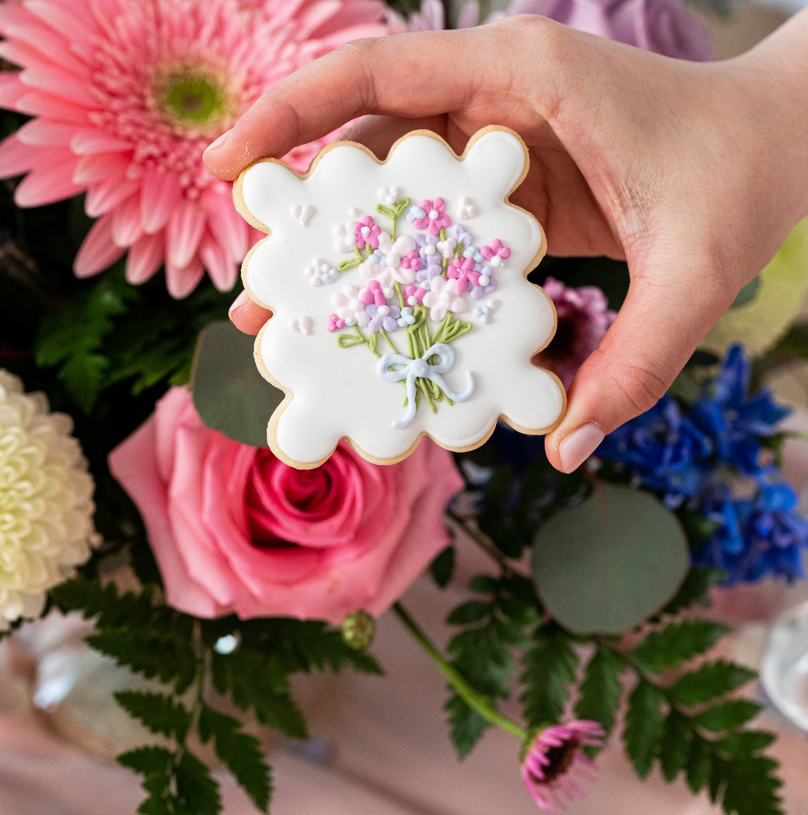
Prompt: How about the icing flower bouquet at 415,294, does it exceed 2 centimeters across?
Response: Yes

Prompt: Actual length of the pink rose, please. Answer in a sentence.
Response: The actual length of the pink rose is close to 8.7 centimeters.

Prompt: how wide would u say the blue icing bow is
Answer in a sentence.
Response: The real width of the blue icing bow is roughly 2.1 centimeters.

Prompt: 15 centimeters: is the decorated sugar cookie wider than that?
Response: No

Prompt: What's the depth to the icing flower bouquet at 415,294? Answer in a sentence.
Response: As far as I can tell, the icing flower bouquet at 415,294 is 26.8 centimeters from the camera.

